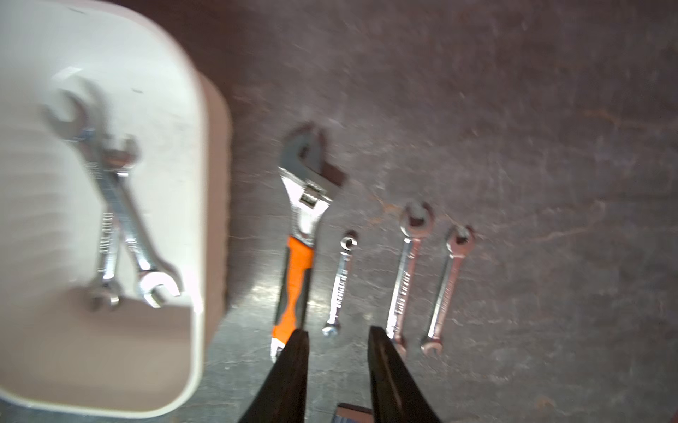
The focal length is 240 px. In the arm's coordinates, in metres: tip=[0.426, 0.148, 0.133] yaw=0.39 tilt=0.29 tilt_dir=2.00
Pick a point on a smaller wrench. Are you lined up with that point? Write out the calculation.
Smaller wrench: pixel (349, 241)
Spot straight below the gripper: (338, 246)
Error right in the picture ≈ 0.010 m
Error up in the picture ≈ 0.003 m
Picture right, in the arm's axes = (cos(yaw), sin(yaw)) = (cos(0.39), sin(0.39)) = (0.925, 0.380)
Picture up, in the arm's axes = (-sin(yaw), cos(yaw)) = (-0.380, 0.925)
Move = error right * picture right + error up * picture up = 0.010 * (0.925, 0.380) + 0.003 * (-0.380, 0.925) = (0.008, 0.007) m
New position = tip + move = (0.426, 0.148) + (0.008, 0.007) = (0.434, 0.155) m
Length of the move = sqrt(0.008^2 + 0.007^2) = 0.011 m
Lined up (within 0.02 m)? 0.011 < 0.02, so yes
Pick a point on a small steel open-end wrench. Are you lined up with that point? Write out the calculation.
Small steel open-end wrench: pixel (462, 240)
Spot straight below the gripper: (338, 246)
Error right in the picture ≈ 0.109 m
Error up in the picture ≈ 0.006 m
Picture right, in the arm's axes = (cos(yaw), sin(yaw)) = (cos(0.39), sin(0.39)) = (0.925, 0.380)
Picture up, in the arm's axes = (-sin(yaw), cos(yaw)) = (-0.380, 0.925)
Move = error right * picture right + error up * picture up = 0.109 * (0.925, 0.380) + 0.006 * (-0.380, 0.925) = (0.099, 0.047) m
New position = tip + move = (0.426, 0.148) + (0.099, 0.047) = (0.525, 0.195) m
Length of the move = sqrt(0.099^2 + 0.047^2) = 0.110 m
Lined up (within 0.02 m)? 0.110 >= 0.02, so no
